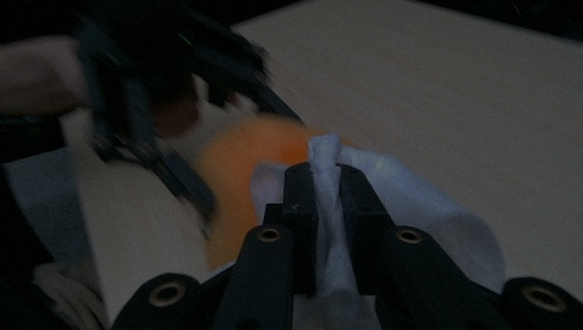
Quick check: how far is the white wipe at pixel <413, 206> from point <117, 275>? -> Approximately 226 mm.
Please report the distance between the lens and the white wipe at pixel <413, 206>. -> About 96 mm.
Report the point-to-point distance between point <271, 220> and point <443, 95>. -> Straight line: 330 mm.
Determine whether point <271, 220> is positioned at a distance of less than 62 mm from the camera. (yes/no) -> No
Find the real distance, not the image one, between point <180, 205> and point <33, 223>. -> Best guess: 1247 mm.
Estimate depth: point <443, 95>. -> I'd say 343 mm.
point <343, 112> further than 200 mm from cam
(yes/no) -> Yes
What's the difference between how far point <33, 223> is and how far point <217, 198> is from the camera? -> It's 991 mm deeper.
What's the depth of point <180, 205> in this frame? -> I'd say 267 mm.
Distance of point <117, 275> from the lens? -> Looks like 226 mm.
